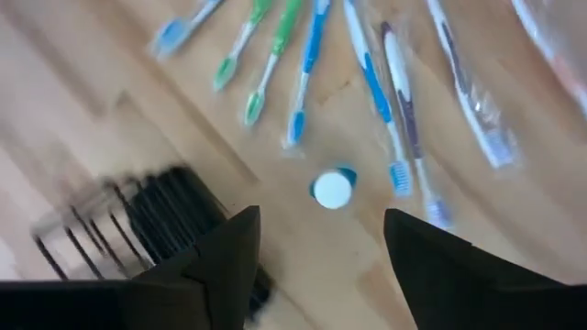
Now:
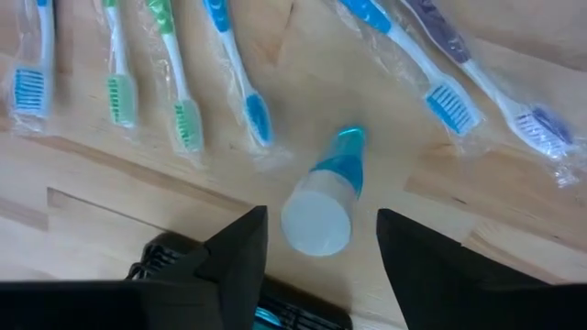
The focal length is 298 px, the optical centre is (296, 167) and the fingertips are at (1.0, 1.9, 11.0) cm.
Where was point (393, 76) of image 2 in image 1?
[379, 145]
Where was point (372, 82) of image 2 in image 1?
[367, 144]
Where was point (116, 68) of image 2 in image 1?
[232, 54]
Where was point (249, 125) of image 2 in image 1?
[291, 127]
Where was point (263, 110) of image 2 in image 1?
[302, 124]
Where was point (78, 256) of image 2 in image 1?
[107, 149]
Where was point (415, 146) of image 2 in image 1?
[371, 190]
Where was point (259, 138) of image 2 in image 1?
[290, 137]
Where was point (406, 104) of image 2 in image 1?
[379, 163]
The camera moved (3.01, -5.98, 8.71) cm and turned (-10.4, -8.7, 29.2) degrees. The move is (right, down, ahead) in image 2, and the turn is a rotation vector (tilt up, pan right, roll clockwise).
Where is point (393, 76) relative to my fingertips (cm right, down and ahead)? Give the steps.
Match in image 1: (379, 145)
Lens distortion: small
Without the rotation = (379, 145) rotated by (10.4, 8.7, -29.2) degrees = (395, 35)
Disparity in y = 35 - 76 = -41 px
Pixels from centre = 35 - 167 = -132 px
Depth = (focal length * move down - pixels from centre * move ahead) / disparity = (298 * (-5.98) - (-132) * 8.71) / (-41) = (-1782.04 - (-1149.72)) / (-41) = -632.32 / (-41) = 15.4 cm
Right of the camera = (x - centre x) * depth / focal length = (393 - 296) * 15.4 / 298 = 5.0 cm
Down from the camera = (y - centre y) * depth / focal length = (76 - 167) * 15.4 / 298 = -4.7 cm
From the fingertips = (right, down, depth) - fingertips = (5.0, -4.7, 15.4) - (1.0, 1.9, 11.0) = (4.0, -6.6, 4.4) cm
Between the fingers? no
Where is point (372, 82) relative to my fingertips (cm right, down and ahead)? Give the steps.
Match in image 1: (367, 144)
Lens distortion: small
Without the rotation = (367, 144) rotated by (10.4, 8.7, -29.2) degrees = (382, 41)
Disparity in y = 41 - 82 = -41 px
Pixels from centre = 41 - 167 = -126 px
Depth = (focal length * move down - pixels from centre * move ahead) / disparity = (298 * (-5.98) - (-126) * 8.71) / (-41) = (-1782.04 - (-1097.46)) / (-41) = -684.58 / (-41) = 16.7 cm
Right of the camera = (x - centre x) * depth / focal length = (372 - 296) * 16.7 / 298 = 4.3 cm
Down from the camera = (y - centre y) * depth / focal length = (82 - 167) * 16.7 / 298 = -4.8 cm
From the fingertips = (right, down, depth) - fingertips = (4.3, -4.8, 16.7) - (1.0, 1.9, 11.0) = (3.3, -6.7, 5.7) cm
Between the fingers? no
